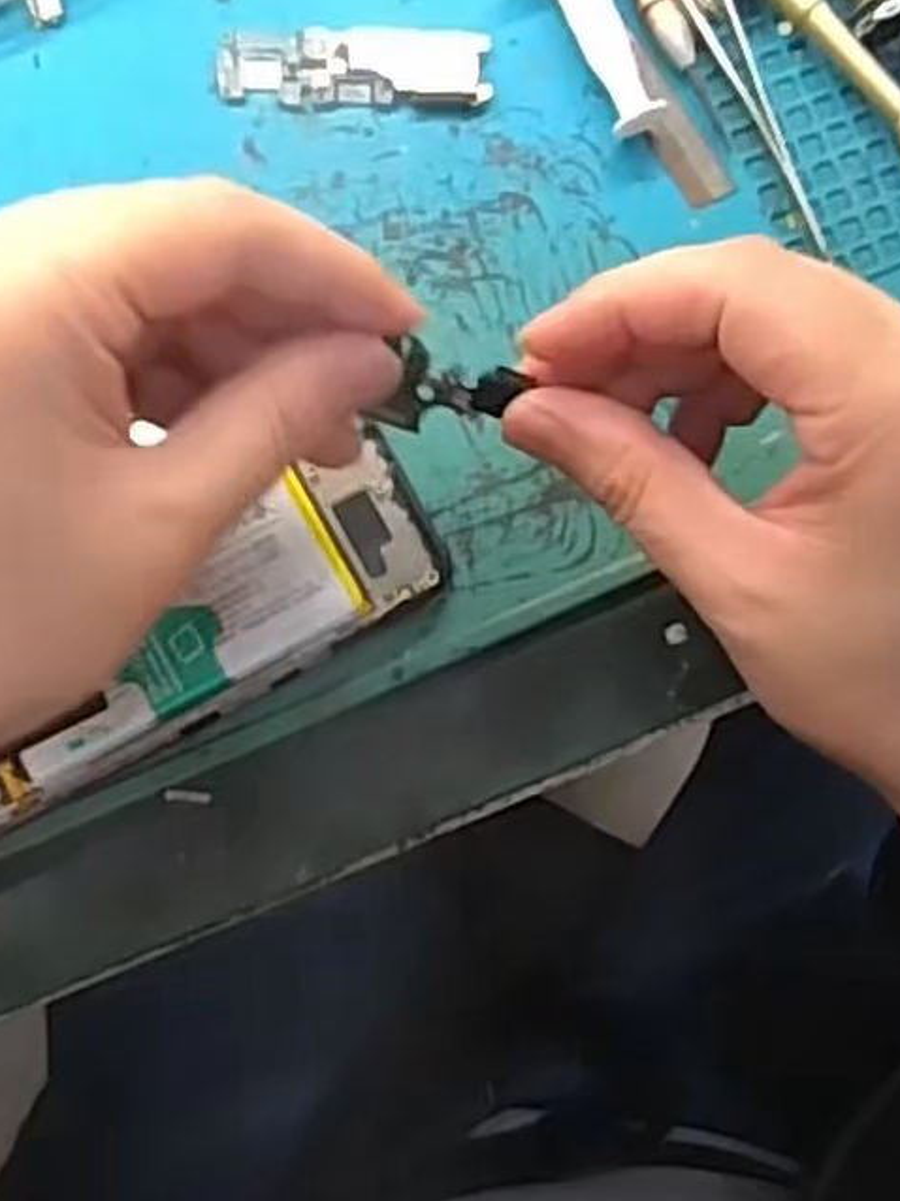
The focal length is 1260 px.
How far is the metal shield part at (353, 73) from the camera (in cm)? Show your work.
Edge pixels: (215, 68), (487, 68)
Physical span ≈ 6.7 cm
Apparent span = 487 - 215 = 272 px
Distance = focal length * physical span / apparent span = 1260 * 6.7 / 272 = 31.0 cm
